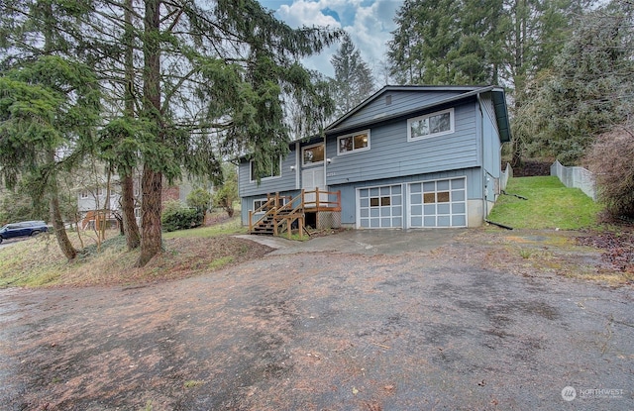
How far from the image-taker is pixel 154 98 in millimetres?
7438

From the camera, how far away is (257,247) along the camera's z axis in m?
9.45

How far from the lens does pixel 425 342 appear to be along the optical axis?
2.63 meters

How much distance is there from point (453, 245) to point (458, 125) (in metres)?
5.33

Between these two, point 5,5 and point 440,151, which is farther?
point 440,151

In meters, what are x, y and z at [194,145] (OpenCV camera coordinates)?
(-3.40, -1.68, 7.43)

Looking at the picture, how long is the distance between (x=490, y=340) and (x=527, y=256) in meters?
3.98

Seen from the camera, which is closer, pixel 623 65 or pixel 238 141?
pixel 238 141

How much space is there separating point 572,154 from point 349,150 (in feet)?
44.7

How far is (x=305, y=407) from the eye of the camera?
1.85m

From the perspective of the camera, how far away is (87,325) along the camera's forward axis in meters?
3.81

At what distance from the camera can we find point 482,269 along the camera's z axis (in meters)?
5.00

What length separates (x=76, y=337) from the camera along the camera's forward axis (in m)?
3.41

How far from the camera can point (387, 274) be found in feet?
16.7

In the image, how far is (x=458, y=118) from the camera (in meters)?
10.2

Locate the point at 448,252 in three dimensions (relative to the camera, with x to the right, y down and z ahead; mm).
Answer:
(3224, 1144, 6566)

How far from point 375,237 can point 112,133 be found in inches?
328

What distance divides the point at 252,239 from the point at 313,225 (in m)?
4.18

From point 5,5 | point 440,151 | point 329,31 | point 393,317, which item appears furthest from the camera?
point 440,151

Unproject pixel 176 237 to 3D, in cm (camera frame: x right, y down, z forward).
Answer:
(-728, 165, 1389)

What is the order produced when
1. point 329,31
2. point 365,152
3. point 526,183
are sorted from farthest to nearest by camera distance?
point 526,183 → point 365,152 → point 329,31

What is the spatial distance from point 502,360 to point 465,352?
0.92 feet

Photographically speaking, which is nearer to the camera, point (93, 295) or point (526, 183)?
point (93, 295)
